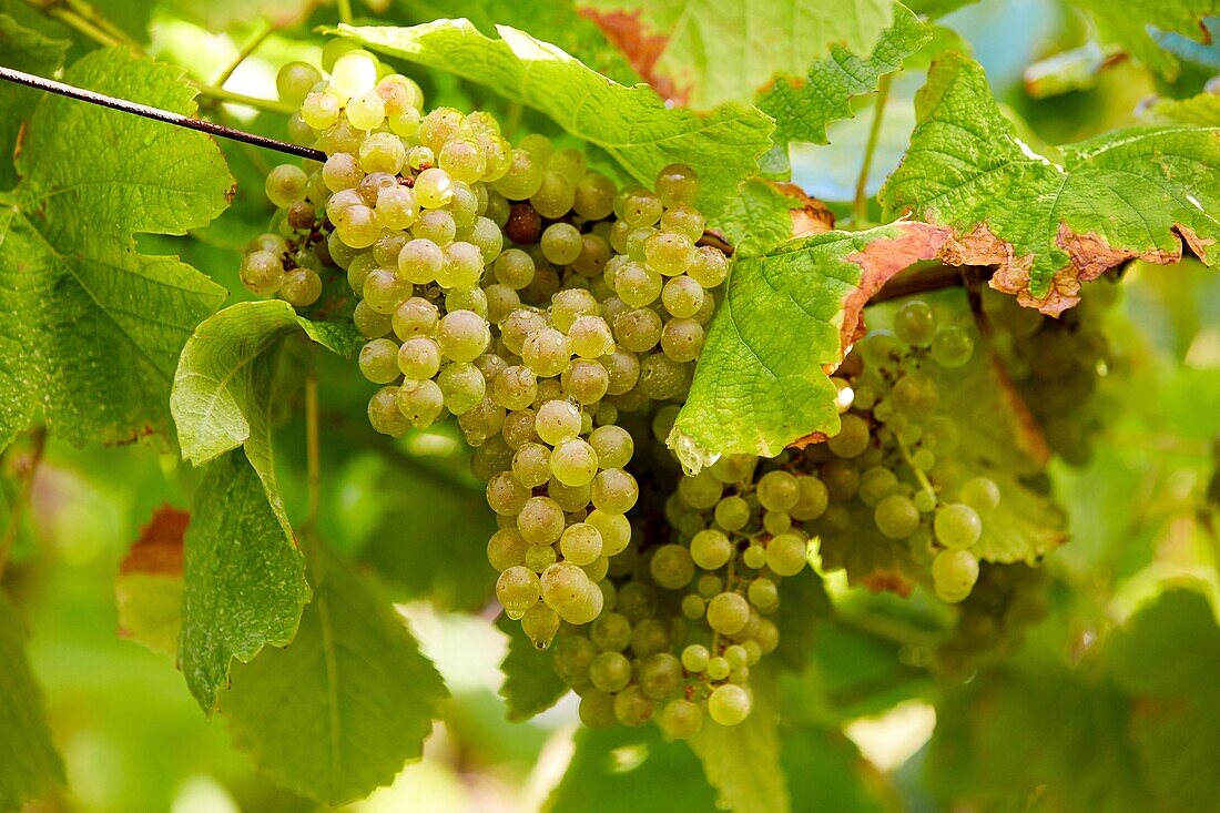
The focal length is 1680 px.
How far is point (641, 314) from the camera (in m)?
0.417
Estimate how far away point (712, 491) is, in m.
0.456
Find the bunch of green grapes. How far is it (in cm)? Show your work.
Location: (501, 310)
Edges: (351, 50), (629, 544)
Span in the image = √((629 - 351)² + (544 - 50)²) = 567 px
Actual span ≈ 13.9 cm
Distance = focal length × actual span / span in the image = 1680 × 13.9 / 567 = 41.2 cm
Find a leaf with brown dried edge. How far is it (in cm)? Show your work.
Location: (792, 338)
Edges: (680, 458), (904, 221)
Span in the image = √((904 - 680)² + (458 - 221)²) = 326 px
Actual span ≈ 7.8 cm
Distance = focal length × actual span / span in the image = 1680 × 7.8 / 326 = 40.2 cm
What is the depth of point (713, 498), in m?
0.457
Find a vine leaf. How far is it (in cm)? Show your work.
Location: (592, 104)
Edges: (339, 27), (753, 166)
Span in the image = √((753 - 339)² + (166 - 27)²) = 437 px
Actual span ≈ 11.0 cm
Distance = focal length × actual span / span in the image = 1680 × 11.0 / 437 = 42.3 cm
